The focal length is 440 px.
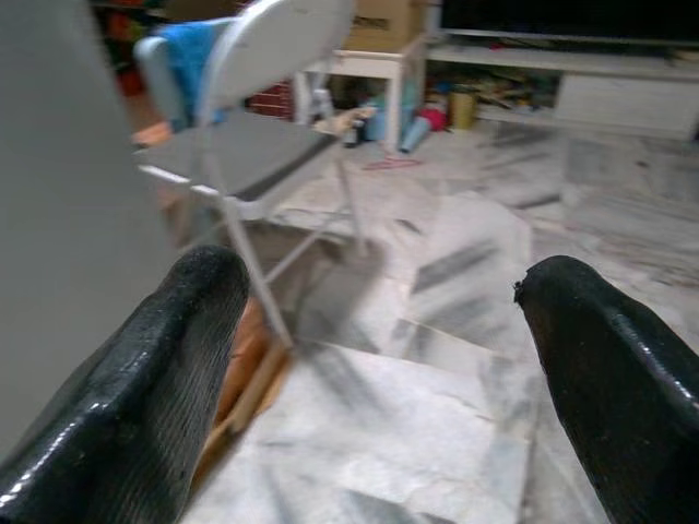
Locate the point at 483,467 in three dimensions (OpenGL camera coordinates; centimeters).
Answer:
(25.0, -39.5, -83.3)

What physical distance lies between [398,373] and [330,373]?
0.15 meters

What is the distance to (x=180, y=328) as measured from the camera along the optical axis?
0.227 feet

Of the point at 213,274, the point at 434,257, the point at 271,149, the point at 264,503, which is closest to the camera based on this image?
the point at 213,274

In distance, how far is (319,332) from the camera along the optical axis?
110.3cm

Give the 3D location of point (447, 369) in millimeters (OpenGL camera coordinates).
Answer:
(218, -252, -1000)

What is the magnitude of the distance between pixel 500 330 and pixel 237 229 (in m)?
0.67

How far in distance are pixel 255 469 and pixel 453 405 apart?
1.378 feet

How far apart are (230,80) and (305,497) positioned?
743 mm

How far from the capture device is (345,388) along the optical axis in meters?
0.98

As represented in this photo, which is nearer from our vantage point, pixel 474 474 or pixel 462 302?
pixel 474 474

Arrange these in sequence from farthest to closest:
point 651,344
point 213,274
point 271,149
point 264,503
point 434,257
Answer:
point 434,257
point 271,149
point 264,503
point 213,274
point 651,344

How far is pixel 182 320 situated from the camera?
71mm

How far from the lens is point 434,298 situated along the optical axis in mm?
1175

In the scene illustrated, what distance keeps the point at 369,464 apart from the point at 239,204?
557 mm

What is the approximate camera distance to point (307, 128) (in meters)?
1.11

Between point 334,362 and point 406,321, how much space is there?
0.707 ft

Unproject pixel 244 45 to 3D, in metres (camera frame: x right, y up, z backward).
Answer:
(-0.166, 0.333, -0.692)

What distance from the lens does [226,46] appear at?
66.9 cm

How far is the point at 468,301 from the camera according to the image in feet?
3.80

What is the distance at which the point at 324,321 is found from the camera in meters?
1.13

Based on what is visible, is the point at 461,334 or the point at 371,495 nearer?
the point at 371,495
